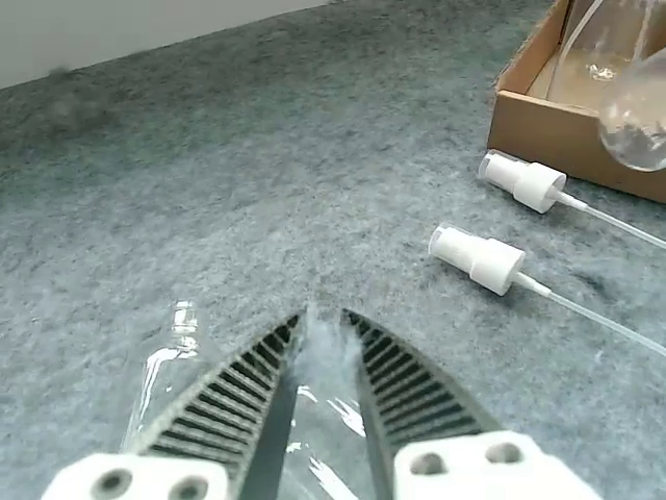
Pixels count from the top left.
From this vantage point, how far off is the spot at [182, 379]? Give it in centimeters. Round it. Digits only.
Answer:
21
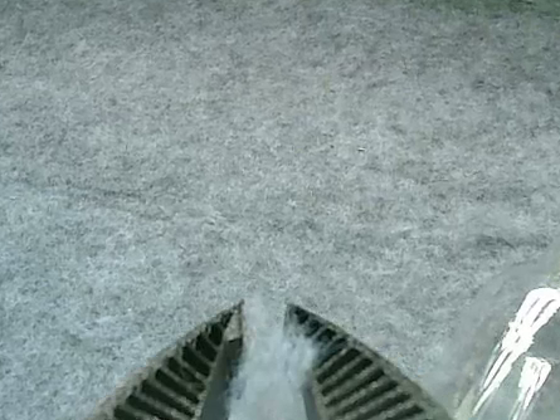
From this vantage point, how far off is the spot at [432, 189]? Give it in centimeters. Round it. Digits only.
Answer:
22
